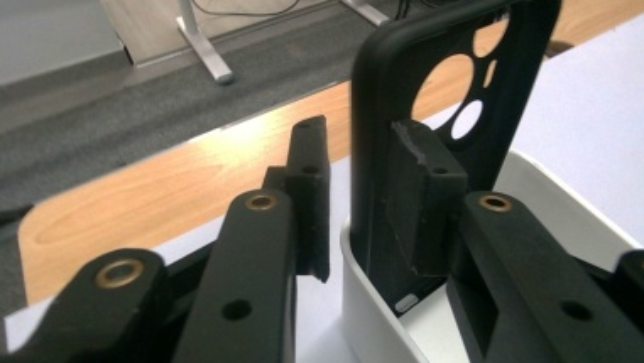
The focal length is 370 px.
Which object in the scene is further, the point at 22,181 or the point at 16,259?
the point at 22,181

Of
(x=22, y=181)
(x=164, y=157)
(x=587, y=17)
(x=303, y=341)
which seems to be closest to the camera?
(x=303, y=341)

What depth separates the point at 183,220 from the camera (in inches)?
10.70

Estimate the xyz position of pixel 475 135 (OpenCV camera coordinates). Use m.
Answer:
(0.062, -0.018, 0.146)

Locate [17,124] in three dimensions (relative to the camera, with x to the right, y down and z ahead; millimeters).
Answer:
(-1013, -192, 1245)

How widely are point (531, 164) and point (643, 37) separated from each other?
393 millimetres

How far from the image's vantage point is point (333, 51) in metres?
1.54

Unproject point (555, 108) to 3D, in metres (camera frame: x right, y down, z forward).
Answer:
(0.210, -0.065, 0.321)

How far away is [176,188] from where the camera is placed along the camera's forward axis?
0.953 ft

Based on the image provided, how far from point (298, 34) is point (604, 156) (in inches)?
59.97

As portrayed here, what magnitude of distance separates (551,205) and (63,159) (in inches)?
53.22

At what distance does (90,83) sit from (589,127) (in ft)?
5.13

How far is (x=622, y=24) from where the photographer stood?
0.41 m

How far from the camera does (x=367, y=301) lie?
0.13 meters

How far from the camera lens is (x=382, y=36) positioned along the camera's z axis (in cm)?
8.6

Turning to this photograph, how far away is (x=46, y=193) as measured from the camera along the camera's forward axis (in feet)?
3.54

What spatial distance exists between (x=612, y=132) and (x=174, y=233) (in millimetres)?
364

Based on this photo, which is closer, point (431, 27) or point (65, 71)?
point (431, 27)

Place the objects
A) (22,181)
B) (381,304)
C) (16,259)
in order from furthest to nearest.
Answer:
(22,181), (16,259), (381,304)

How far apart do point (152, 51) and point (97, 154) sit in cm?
57.0

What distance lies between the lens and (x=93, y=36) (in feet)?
4.35

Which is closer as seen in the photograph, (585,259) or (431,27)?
(431,27)

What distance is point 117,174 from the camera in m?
0.30
